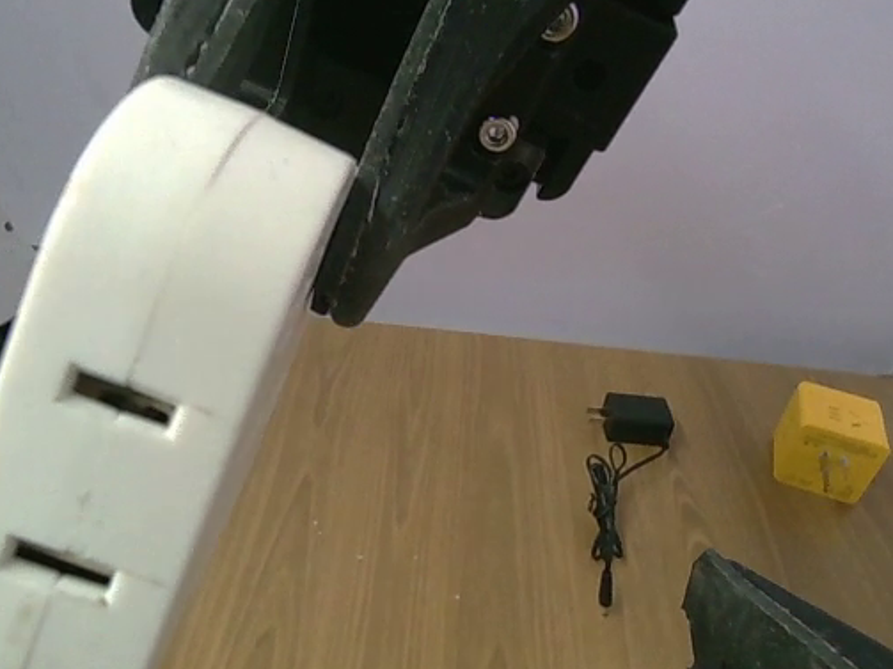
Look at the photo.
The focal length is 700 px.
is the plug thinner than 2 centimetres across

No

How far away from the viewer does the plug sit, in cm? A rough figure will do.

Approx. 54 centimetres

Please tell me how long the plug is. (in cm) A rough figure will do.

Approx. 6 centimetres

